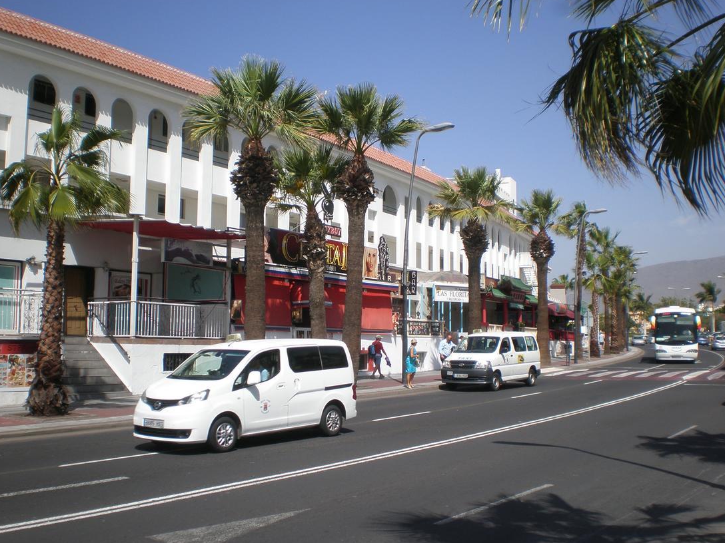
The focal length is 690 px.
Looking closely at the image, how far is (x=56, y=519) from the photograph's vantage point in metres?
7.22

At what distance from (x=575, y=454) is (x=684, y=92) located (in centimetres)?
823

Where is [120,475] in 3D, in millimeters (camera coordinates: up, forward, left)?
(-2866, 9635, 3390)

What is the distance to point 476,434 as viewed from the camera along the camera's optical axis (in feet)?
46.1

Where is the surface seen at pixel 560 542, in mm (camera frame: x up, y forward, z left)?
(-2688, 6809, -1956)

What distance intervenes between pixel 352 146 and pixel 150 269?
342 inches

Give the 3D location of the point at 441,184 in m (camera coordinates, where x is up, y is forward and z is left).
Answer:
(4.49, 35.46, -4.08)

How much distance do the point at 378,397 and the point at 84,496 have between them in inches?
618

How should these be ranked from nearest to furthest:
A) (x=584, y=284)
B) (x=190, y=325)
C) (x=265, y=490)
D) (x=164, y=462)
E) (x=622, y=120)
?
(x=622, y=120) → (x=265, y=490) → (x=164, y=462) → (x=190, y=325) → (x=584, y=284)

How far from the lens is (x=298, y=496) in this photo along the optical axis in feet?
27.8

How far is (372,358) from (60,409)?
15.9m

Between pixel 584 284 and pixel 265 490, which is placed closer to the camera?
pixel 265 490

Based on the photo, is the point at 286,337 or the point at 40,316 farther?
the point at 286,337

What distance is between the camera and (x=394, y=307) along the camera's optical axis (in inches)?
1447

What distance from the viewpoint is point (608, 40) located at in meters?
4.77

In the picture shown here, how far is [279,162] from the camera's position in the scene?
25794 millimetres

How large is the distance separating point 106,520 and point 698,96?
22.4ft

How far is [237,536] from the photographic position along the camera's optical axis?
6.72m

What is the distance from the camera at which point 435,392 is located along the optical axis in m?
25.5

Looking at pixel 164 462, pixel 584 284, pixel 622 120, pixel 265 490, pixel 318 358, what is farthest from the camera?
pixel 584 284

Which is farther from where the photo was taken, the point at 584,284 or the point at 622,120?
the point at 584,284

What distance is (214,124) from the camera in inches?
831

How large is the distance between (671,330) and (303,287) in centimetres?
2807
